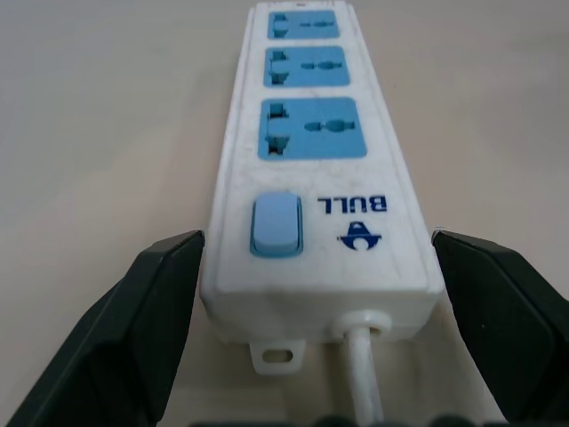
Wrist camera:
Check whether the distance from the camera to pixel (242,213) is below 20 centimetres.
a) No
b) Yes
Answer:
b) Yes
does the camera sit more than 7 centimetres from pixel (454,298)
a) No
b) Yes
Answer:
b) Yes
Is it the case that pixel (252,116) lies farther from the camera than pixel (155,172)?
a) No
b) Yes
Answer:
a) No
